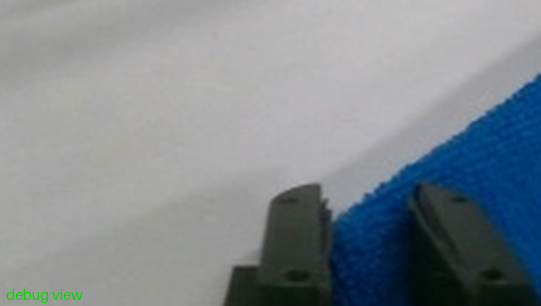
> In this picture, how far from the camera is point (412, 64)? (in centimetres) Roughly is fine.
Approximately 14 centimeters
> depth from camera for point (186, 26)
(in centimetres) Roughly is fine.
Approximately 13 centimeters
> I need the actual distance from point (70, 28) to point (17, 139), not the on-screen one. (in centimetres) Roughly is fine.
Approximately 3 centimeters
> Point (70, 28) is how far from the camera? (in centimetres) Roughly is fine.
Approximately 13 centimeters
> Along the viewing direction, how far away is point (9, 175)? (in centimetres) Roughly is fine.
Approximately 11 centimeters
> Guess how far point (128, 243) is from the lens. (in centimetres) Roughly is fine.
Approximately 11 centimeters
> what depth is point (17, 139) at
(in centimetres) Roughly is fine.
Approximately 12 centimeters
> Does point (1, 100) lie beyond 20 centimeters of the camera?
No
